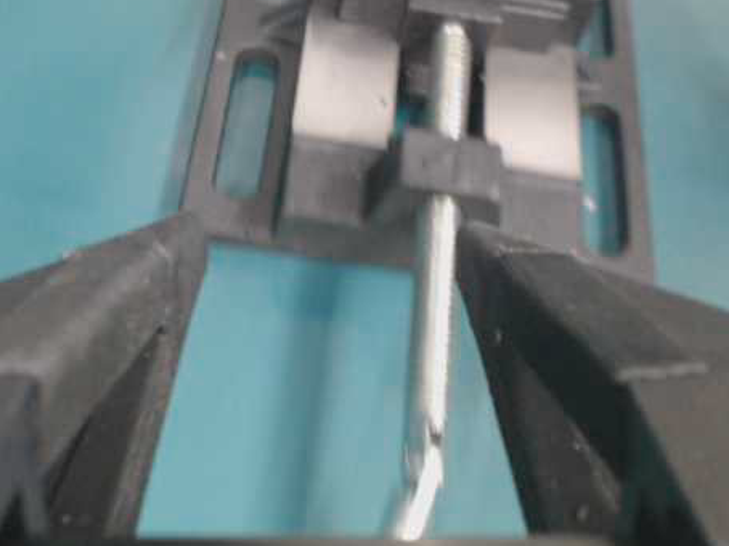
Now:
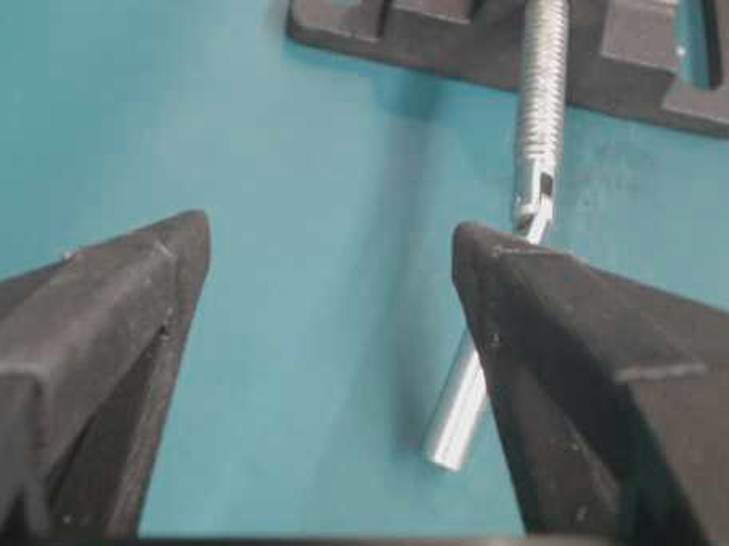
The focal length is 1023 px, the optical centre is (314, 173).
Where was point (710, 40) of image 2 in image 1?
[618, 192]
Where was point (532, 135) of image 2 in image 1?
[424, 376]
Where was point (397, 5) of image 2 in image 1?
[288, 211]
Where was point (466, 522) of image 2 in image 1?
out of view
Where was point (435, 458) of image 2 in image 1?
out of view
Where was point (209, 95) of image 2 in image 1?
hidden
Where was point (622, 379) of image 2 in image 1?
on the gripper
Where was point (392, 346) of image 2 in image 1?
out of view
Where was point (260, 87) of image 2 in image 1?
hidden
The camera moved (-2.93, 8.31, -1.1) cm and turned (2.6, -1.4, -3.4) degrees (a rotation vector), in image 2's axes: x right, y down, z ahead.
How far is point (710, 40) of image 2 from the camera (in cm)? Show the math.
Match in image 1: (618, 192)
Lens distortion: small
With the camera's turn undone = (618, 192) rotated by (-2.6, 1.4, 3.4) degrees = (643, 258)
Disparity in y = 258 - 40 = 218 px
Pixels from centre = 258 - 173 = 85 px
Depth = (focal length × move down - pixels from centre × move ahead) / disparity = (1023 × 8.31 - 85 × (-1.1)) / 218 = (8501.13 - (-93.5)) / 218 = 8594.63 / 218 = 39.4 cm
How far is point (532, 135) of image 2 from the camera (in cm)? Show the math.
Match in image 1: (424, 376)
Lens distortion: small
With the camera's turn undone = (424, 376) rotated by (-2.6, 1.4, 3.4) degrees = (437, 432)
Disparity in y = 432 - 135 = 297 px
Pixels from centre = 432 - 173 = 259 px
Depth = (focal length × move down - pixels from centre × move ahead) / disparity = (1023 × 8.31 - 259 × (-1.1)) / 297 = (8501.13 - (-284.9)) / 297 = 8786.03 / 297 = 29.6 cm
